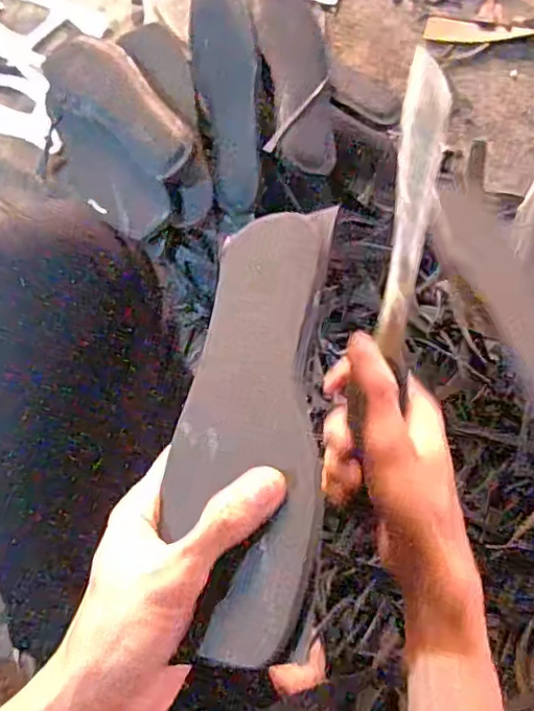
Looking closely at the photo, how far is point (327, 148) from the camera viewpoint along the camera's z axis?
2.238 ft

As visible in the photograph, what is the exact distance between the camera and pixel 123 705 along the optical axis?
10.88 inches

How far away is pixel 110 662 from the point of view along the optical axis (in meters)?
0.270

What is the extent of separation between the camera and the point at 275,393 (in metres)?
0.321

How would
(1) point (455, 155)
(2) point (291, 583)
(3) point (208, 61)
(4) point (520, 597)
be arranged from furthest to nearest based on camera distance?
(1) point (455, 155), (3) point (208, 61), (4) point (520, 597), (2) point (291, 583)

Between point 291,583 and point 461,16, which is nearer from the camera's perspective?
point 291,583

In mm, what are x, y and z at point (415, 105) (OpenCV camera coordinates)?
(94, -156, 393)

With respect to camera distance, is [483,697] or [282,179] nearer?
[483,697]

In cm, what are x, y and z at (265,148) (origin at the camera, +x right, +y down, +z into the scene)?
(0.0, -21.7, 66.2)

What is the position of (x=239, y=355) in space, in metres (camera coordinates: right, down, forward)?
(-0.014, 0.000, 0.339)

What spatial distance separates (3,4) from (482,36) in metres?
0.643

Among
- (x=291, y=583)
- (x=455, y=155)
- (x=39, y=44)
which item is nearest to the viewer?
(x=291, y=583)

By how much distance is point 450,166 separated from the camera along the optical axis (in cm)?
77.0

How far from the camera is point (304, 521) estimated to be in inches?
11.13

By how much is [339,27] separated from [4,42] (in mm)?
447

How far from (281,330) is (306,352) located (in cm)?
1.9

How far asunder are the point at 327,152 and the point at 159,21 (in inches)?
10.37

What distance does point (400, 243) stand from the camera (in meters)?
0.401

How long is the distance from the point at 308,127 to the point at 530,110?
1.024ft

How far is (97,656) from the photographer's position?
271mm

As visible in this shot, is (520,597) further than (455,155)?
No

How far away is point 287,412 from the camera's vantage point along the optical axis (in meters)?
0.312

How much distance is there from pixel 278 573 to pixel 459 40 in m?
0.777
